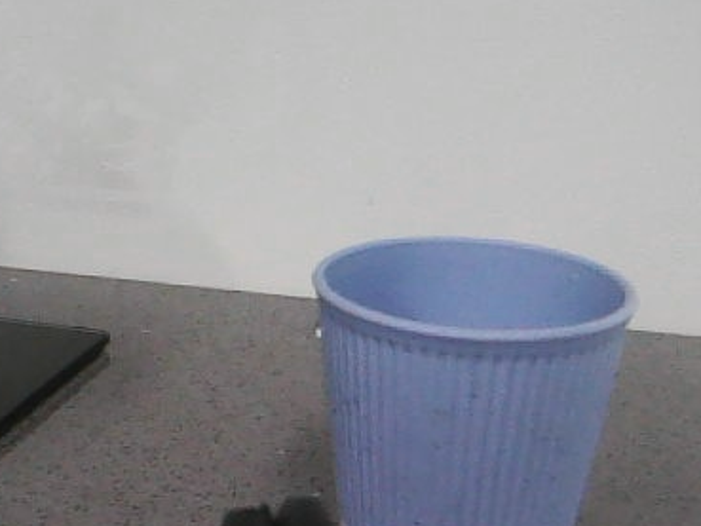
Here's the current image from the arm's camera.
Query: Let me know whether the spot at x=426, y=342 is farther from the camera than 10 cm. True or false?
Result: true
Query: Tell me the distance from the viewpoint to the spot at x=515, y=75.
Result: About 50.1 cm from the camera.
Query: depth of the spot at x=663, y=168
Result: It's 50.0 cm away.
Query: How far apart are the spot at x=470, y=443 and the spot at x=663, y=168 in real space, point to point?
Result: Best guess: 32.4 cm.
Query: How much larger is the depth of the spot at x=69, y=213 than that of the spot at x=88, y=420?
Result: My estimate is 17.8 cm.
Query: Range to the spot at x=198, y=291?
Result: Close to 55.9 cm.
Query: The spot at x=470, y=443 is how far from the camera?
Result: The camera is 21.9 cm from the spot at x=470, y=443.
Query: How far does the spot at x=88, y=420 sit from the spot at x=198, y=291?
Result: 17.4 cm or so.
